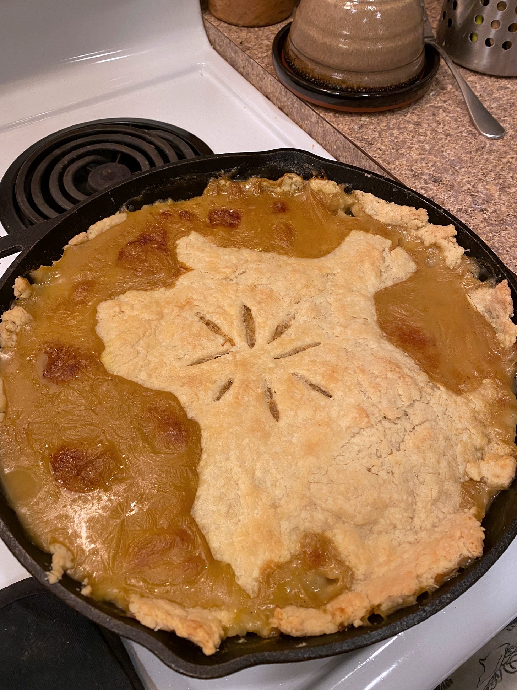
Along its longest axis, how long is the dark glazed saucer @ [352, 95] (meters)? 0.140 meters
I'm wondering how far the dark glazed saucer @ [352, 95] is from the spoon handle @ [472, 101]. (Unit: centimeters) 12.3 centimeters
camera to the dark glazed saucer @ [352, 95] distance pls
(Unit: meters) 0.647 meters
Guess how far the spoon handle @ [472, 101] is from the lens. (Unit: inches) 26.6 inches
